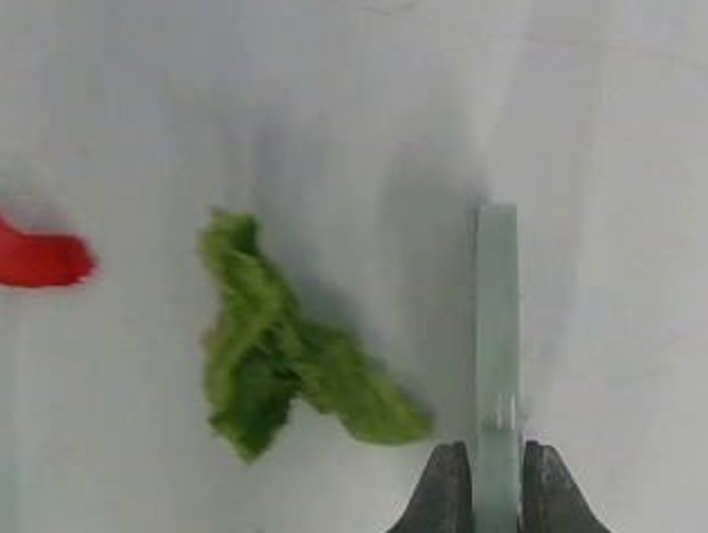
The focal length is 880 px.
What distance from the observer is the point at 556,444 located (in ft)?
0.991

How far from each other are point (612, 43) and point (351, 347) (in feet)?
0.448

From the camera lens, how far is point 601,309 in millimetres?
301

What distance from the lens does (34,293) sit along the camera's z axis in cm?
30.7

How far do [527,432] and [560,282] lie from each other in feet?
0.179

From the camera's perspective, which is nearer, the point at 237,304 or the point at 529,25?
the point at 237,304

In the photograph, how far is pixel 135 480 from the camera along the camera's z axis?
0.306m

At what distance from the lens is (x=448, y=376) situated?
303 mm

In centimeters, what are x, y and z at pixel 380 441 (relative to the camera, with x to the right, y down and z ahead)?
(0.9, 5.9, 29.7)

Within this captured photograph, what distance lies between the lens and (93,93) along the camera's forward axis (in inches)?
12.03

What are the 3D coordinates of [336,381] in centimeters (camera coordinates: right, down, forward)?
(-0.5, 3.8, 29.0)

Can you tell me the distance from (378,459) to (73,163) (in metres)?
0.139

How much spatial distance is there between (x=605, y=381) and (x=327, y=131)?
128mm

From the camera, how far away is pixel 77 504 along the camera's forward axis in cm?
30.7

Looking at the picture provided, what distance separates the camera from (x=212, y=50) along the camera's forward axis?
304 millimetres

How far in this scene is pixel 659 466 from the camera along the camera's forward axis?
0.301 meters

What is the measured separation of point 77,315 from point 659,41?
8.52 inches

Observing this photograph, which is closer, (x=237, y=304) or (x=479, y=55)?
(x=237, y=304)

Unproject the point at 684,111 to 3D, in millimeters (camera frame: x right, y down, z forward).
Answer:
(115, -55, 300)

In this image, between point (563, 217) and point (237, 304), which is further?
point (563, 217)

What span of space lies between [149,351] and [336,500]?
8.0 centimetres
